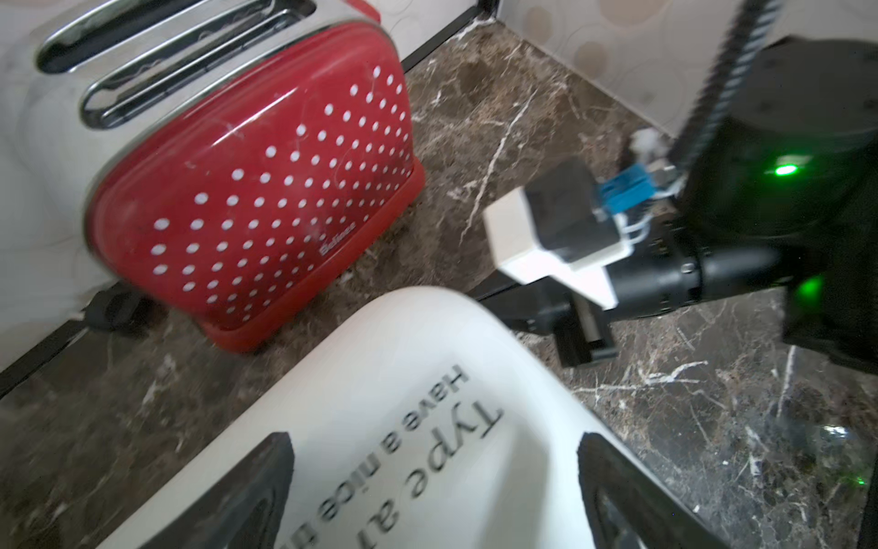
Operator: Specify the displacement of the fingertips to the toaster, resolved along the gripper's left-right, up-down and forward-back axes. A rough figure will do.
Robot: left by 13 cm, up by 7 cm and forward by 12 cm
